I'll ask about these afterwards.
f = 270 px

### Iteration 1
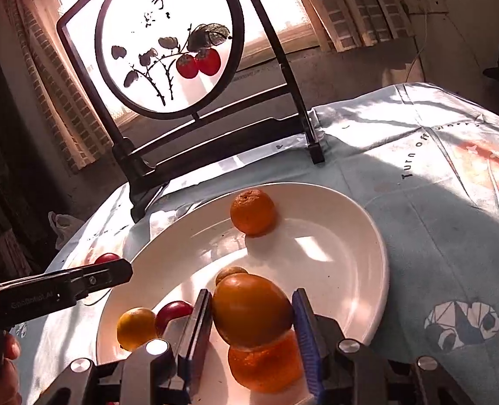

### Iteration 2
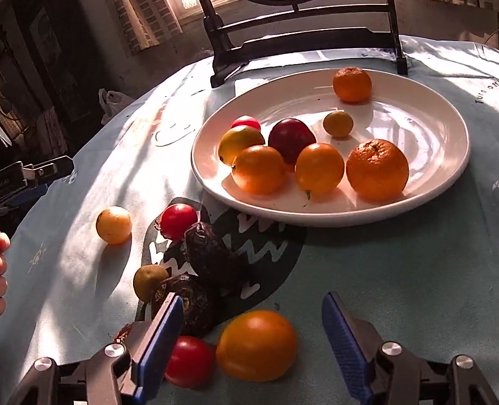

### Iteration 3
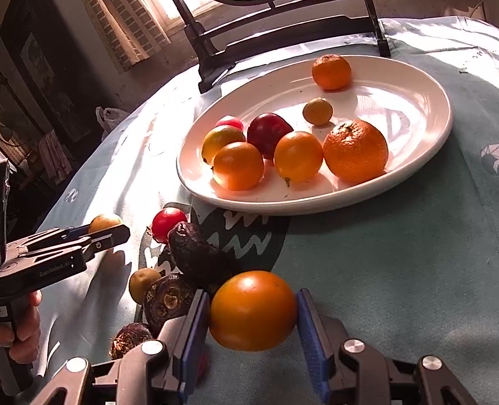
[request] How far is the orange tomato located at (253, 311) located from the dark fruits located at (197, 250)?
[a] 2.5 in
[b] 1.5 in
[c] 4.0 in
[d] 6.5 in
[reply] a
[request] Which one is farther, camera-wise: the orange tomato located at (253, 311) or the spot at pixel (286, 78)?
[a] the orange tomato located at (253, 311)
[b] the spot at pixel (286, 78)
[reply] b
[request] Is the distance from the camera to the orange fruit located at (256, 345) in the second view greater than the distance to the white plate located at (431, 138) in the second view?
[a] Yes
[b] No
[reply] b
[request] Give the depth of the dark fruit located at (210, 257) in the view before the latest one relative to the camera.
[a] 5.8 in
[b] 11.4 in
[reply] a
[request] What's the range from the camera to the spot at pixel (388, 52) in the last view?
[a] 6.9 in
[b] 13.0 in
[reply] b
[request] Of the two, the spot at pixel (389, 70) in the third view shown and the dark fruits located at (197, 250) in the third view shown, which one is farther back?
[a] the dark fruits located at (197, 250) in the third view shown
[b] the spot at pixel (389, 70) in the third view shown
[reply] b
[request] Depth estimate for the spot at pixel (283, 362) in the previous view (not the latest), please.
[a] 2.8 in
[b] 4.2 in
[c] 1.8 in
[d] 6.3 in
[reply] b
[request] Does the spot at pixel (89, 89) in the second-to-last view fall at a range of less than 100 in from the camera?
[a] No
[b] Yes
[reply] b
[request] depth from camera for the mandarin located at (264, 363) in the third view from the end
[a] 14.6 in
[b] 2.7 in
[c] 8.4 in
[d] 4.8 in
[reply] d
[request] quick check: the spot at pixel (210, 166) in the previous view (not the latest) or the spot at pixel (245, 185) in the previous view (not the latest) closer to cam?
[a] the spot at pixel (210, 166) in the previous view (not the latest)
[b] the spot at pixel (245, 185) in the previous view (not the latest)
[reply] b
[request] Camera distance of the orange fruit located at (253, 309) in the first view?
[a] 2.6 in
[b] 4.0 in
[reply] b
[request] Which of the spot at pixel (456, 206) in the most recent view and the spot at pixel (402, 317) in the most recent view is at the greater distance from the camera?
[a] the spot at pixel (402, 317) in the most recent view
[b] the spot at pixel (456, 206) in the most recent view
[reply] b
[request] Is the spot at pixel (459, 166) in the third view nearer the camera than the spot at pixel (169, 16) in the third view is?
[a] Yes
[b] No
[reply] a
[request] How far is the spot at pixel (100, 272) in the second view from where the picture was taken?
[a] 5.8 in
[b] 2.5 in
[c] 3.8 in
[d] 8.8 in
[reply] d
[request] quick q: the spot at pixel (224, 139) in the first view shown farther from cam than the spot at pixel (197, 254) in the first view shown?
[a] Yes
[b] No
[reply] a
